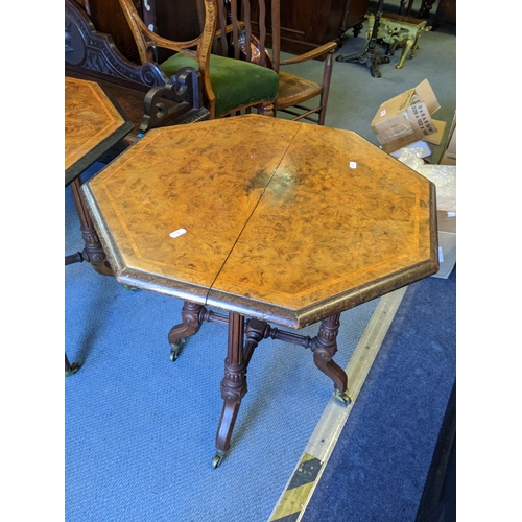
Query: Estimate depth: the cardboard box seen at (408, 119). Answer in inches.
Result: About 100.2 inches.
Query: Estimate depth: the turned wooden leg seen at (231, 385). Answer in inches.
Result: About 63.9 inches.
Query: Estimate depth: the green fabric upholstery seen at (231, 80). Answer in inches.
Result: About 91.6 inches.
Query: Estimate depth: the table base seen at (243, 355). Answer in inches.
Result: About 66.0 inches.
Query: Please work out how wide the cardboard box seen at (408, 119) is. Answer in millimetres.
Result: I'd say 270 millimetres.
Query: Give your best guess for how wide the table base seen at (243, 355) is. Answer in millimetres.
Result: About 406 millimetres across.
